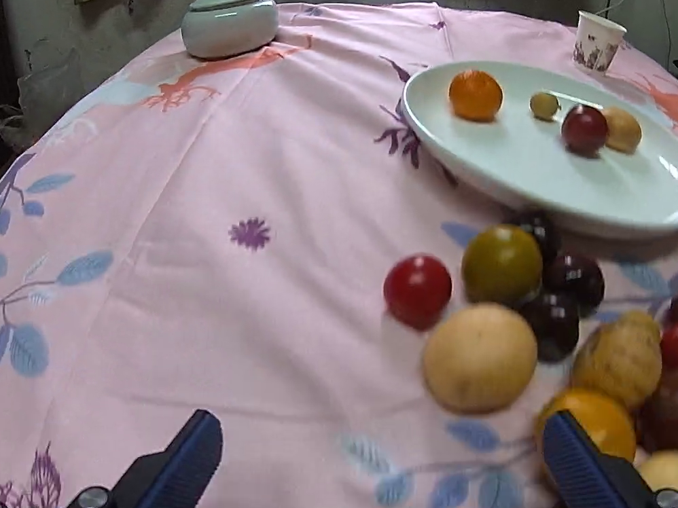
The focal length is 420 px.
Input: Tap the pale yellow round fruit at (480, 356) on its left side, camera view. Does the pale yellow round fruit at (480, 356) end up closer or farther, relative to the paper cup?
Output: Closer.
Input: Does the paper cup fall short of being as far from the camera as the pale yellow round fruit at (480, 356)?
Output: No.
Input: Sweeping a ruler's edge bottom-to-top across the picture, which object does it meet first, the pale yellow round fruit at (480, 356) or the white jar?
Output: The pale yellow round fruit.
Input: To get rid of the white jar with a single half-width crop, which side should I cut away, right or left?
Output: Left.
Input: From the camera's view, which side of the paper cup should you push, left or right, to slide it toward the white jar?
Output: Right.
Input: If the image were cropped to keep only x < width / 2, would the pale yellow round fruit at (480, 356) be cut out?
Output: Yes.
